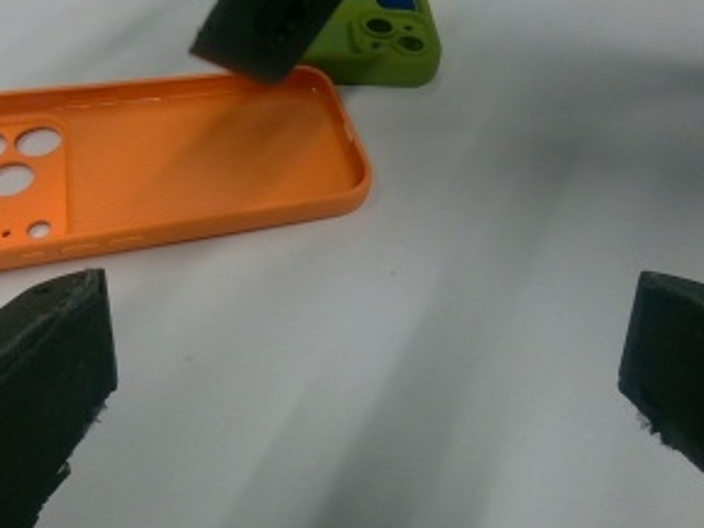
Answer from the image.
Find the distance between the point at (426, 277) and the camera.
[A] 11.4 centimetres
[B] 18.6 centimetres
B
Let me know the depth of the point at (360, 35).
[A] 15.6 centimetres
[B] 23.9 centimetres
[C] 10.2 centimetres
B
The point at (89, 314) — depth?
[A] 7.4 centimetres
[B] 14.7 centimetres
A
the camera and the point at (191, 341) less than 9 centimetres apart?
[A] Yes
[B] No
B
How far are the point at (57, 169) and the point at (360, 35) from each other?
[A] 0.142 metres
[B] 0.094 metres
A
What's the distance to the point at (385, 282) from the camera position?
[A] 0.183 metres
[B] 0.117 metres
A
